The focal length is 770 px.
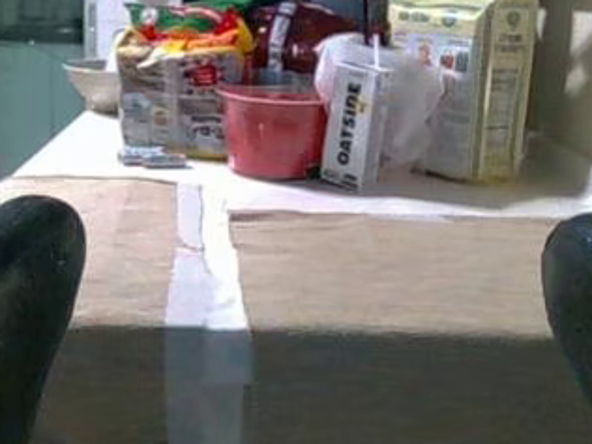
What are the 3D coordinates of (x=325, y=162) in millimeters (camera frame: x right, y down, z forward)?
(27, -59, 738)

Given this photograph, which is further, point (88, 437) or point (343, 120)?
point (343, 120)

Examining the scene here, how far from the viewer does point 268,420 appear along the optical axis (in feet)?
1.420

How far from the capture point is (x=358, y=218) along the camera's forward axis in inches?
24.83

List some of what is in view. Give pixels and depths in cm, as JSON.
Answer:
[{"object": "small white carton", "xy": [355, 120], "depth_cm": 71.6}]

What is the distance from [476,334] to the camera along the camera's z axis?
1.413 feet

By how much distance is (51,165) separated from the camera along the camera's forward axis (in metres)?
0.736

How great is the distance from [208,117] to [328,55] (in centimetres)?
14.7

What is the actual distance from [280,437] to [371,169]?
350mm

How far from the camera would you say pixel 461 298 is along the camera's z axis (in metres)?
0.478

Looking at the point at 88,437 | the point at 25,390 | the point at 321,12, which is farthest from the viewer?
the point at 321,12

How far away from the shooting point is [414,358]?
1.409 ft

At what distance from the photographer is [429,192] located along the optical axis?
0.725m

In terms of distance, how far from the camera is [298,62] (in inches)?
32.15

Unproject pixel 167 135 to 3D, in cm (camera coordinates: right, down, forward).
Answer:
(-13.9, -9.3, 81.0)

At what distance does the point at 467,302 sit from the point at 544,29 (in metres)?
0.491

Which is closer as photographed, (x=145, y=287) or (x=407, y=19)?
(x=145, y=287)

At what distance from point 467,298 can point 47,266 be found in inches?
16.32
